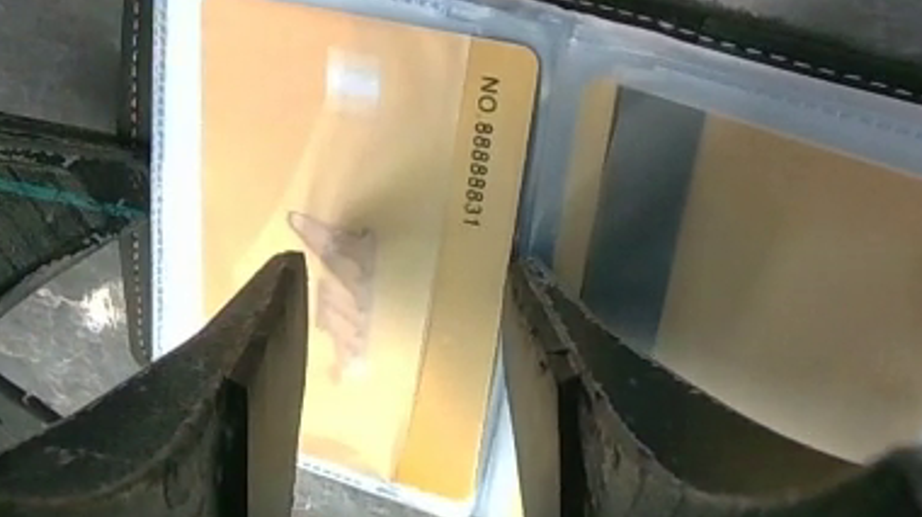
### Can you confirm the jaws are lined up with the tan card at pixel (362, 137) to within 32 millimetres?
Yes

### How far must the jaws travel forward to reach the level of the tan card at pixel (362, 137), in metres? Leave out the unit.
0.018

